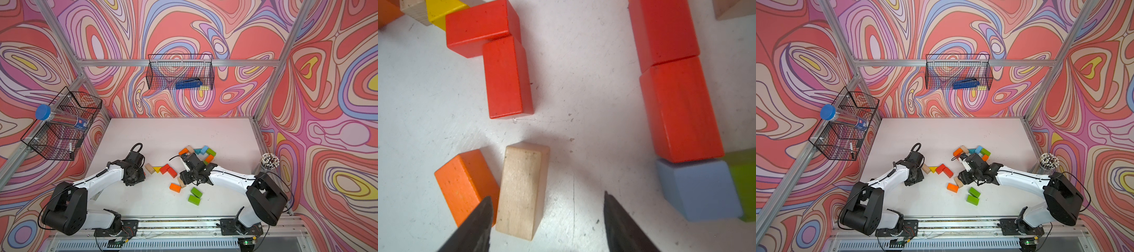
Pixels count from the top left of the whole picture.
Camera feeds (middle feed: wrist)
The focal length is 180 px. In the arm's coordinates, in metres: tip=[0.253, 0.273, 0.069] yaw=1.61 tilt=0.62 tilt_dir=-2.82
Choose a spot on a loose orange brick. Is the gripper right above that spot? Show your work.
Loose orange brick: at (466, 188)
Going straight down, the gripper lands at: (565, 177)
Gap right in the picture ≈ -0.077 m
Gap up in the picture ≈ -0.006 m
Picture right, in the arm's axes = (cos(yaw), sin(yaw)) = (cos(1.61), sin(1.61)) = (-0.039, 0.999)
Picture up, in the arm's axes = (-sin(yaw), cos(yaw)) = (-0.999, -0.039)
Move = gap right * picture right + gap up * picture up = -0.077 * (-0.039, 0.999) + (-0.006) * (-0.999, -0.039) = (0.009, -0.077) m
Target = tip + move = (0.253, 0.273) + (0.009, -0.077) = (0.262, 0.196) m
Distance to move = sqrt(0.009^2 + (-0.077)^2) = 0.078 m
Lined up (within 0.02 m)? 0.078 >= 0.02, so no
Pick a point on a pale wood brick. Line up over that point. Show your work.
Pale wood brick: at (522, 191)
Going straight down, the gripper lands at: (565, 177)
Gap right in the picture ≈ -0.028 m
Gap up in the picture ≈ -0.005 m
Picture right, in the arm's axes = (cos(yaw), sin(yaw)) = (cos(1.61), sin(1.61)) = (-0.039, 0.999)
Picture up, in the arm's axes = (-sin(yaw), cos(yaw)) = (-0.999, -0.039)
Move = gap right * picture right + gap up * picture up = -0.028 * (-0.039, 0.999) + (-0.005) * (-0.999, -0.039) = (0.006, -0.028) m
Target = tip + move = (0.253, 0.273) + (0.006, -0.028) = (0.259, 0.245) m
Distance to move = sqrt(0.006^2 + (-0.028)^2) = 0.029 m
Already lined up (within 0.02 m)? 0.029 >= 0.02, so no
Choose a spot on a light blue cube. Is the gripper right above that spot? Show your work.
Light blue cube: at (698, 188)
Going straight down, the gripper lands at: (565, 177)
Gap right in the picture ≈ 0.085 m
Gap up in the picture ≈ 0.006 m, ignoring height (the point only appears below the landing spot because of the viewpoint)
Picture right, in the arm's axes = (cos(yaw), sin(yaw)) = (cos(1.61), sin(1.61)) = (-0.039, 0.999)
Picture up, in the arm's axes = (-sin(yaw), cos(yaw)) = (-0.999, -0.039)
Move = gap right * picture right + gap up * picture up = 0.085 * (-0.039, 0.999) + 0.006 * (-0.999, -0.039) = (-0.009, 0.085) m
Target = tip + move = (0.253, 0.273) + (-0.009, 0.085) = (0.244, 0.358) m
Distance to move = sqrt((-0.009)^2 + 0.085^2) = 0.085 m
Lined up (within 0.02 m)? 0.085 >= 0.02, so no
